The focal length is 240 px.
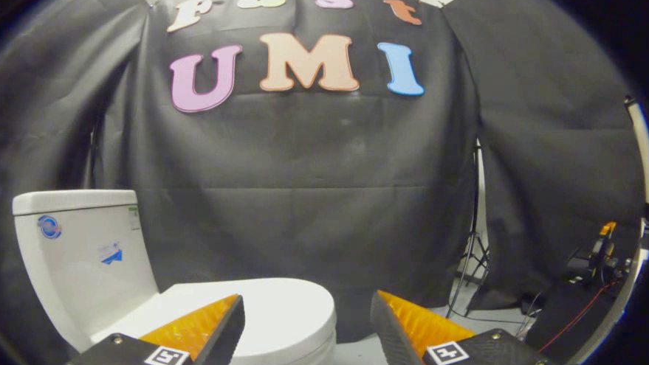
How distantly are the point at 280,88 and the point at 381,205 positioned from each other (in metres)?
0.577

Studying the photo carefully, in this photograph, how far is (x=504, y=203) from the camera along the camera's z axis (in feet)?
2.891

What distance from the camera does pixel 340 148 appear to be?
2.667ft

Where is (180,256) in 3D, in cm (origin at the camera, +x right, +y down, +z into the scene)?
(-51.7, 29.4, 72.1)

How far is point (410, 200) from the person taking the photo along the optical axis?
0.828m

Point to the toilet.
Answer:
(244,345)

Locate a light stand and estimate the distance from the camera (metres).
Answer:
(475, 256), 1.021 metres

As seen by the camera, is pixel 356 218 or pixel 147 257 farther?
pixel 356 218

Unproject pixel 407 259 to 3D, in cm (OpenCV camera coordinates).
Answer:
(31.9, 32.2, 83.0)

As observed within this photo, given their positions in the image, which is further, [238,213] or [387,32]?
[387,32]

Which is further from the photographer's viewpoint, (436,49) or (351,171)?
(436,49)

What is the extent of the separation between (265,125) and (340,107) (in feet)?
0.884

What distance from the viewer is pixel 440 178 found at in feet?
2.818

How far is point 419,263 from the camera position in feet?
2.786

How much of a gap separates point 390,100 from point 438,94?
0.792 ft

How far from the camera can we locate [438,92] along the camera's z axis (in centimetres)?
89.1

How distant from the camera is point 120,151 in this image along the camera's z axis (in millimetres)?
599

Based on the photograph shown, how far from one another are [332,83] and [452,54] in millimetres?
722

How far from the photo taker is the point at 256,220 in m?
0.749
